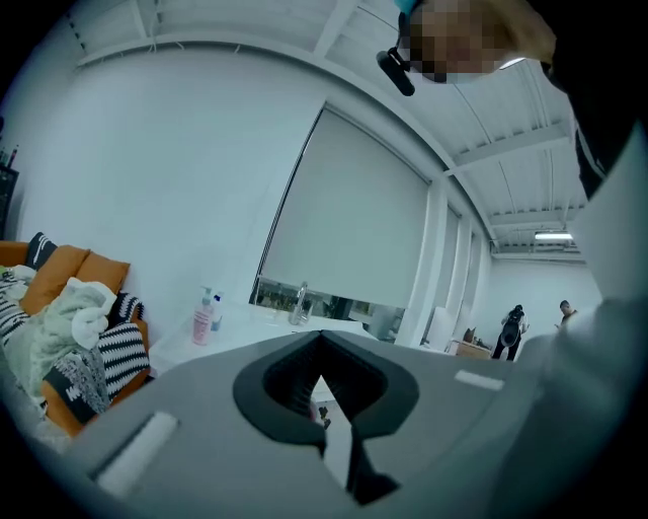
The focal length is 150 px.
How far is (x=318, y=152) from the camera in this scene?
1.071m

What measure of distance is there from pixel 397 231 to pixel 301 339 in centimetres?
156.1

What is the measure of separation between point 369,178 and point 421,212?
33.97 inches

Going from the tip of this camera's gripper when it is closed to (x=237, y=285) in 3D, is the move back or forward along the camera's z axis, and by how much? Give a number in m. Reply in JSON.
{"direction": "forward", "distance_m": 0.633}

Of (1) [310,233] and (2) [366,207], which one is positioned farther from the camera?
(2) [366,207]

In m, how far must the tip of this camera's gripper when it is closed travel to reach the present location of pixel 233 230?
0.794

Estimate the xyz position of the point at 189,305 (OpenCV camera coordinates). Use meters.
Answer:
(-0.688, 0.264, 0.643)

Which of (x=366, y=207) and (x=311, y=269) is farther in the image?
(x=366, y=207)

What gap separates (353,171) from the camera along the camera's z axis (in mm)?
1197

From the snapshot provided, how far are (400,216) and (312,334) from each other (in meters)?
1.633

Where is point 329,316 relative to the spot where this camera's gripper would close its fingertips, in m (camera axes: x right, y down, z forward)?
(0.076, 0.474, 1.157)

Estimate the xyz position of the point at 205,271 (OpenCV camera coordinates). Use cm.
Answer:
(-59.2, 7.9, 67.8)

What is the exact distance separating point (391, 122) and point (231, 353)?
1.968m

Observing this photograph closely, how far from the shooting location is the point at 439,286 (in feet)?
6.016

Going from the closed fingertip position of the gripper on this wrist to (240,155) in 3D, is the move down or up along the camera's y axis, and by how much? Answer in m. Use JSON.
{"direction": "up", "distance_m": 0.627}

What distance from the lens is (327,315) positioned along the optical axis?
125.4 centimetres

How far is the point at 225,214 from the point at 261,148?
0.450 metres

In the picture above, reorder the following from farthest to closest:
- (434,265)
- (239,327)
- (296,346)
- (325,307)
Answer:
1. (434,265)
2. (325,307)
3. (239,327)
4. (296,346)

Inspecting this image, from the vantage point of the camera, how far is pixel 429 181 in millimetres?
1655

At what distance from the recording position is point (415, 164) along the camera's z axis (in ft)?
4.935

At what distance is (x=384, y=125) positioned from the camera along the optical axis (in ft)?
3.802

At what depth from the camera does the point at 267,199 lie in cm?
79.4

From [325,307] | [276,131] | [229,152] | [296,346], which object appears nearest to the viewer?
[296,346]

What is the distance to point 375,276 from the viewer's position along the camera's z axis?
1.304 metres

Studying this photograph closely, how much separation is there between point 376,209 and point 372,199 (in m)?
0.098

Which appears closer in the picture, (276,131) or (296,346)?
(296,346)

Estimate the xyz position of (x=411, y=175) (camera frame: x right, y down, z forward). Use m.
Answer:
(1.081, -0.946, 1.522)
